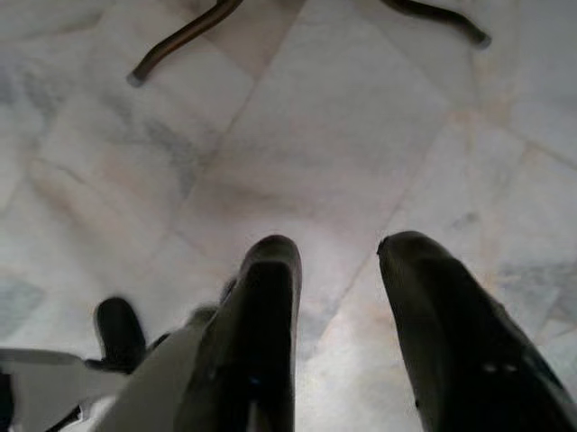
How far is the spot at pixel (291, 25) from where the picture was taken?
64.8 centimetres, roughly.

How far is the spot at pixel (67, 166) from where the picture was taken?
65.8 centimetres, roughly.

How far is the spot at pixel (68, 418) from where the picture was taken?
36.2 centimetres, roughly.

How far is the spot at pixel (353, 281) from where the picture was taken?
63.9 centimetres, roughly.

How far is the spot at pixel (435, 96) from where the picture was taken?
64.3 centimetres, roughly.

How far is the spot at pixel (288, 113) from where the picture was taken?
64.8 centimetres, roughly.

